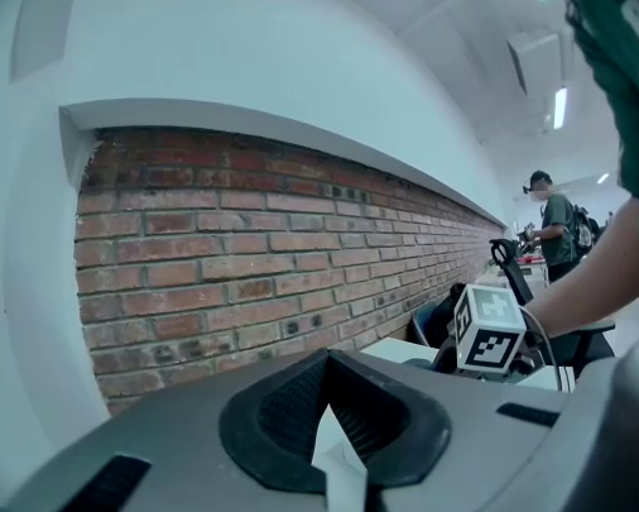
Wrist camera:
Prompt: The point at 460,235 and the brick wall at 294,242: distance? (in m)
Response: 1.441 meters

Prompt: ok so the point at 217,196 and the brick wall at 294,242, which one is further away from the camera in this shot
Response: The brick wall at 294,242

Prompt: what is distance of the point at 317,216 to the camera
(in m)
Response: 0.593 meters

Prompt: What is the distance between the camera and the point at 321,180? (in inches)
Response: 24.4 inches

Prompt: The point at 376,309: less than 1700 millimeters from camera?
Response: Yes

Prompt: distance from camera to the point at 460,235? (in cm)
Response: 132.7 centimeters

